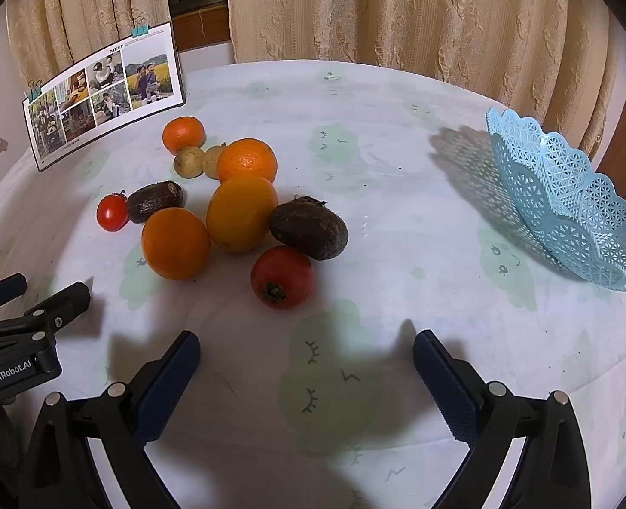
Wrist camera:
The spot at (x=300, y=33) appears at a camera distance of 44.3 cm.
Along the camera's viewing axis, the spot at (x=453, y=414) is 6.7 cm out.
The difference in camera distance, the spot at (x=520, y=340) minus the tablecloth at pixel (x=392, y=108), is -16.9 cm.
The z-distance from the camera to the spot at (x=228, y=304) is 12.3 cm.
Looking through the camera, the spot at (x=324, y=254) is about 11.9 cm away.
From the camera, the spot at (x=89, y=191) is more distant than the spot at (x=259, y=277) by 7.8 cm.
